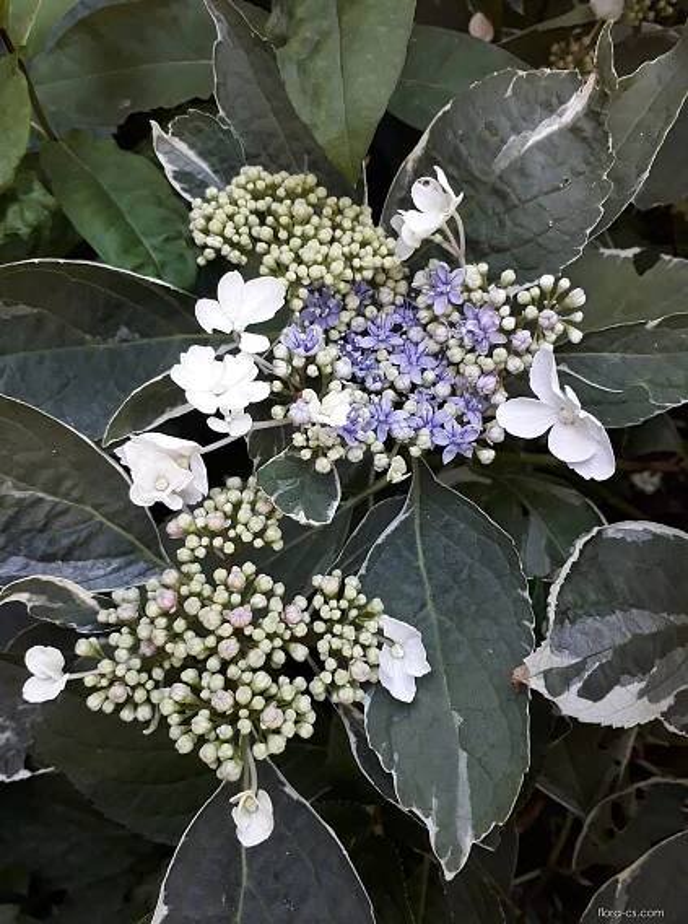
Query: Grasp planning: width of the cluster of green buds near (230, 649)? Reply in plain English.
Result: I'd put it at 7.7cm.
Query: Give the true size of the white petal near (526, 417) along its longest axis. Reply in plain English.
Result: Best guess, 1.6cm.
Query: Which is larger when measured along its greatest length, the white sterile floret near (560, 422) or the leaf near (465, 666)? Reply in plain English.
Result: The leaf is the larger one.
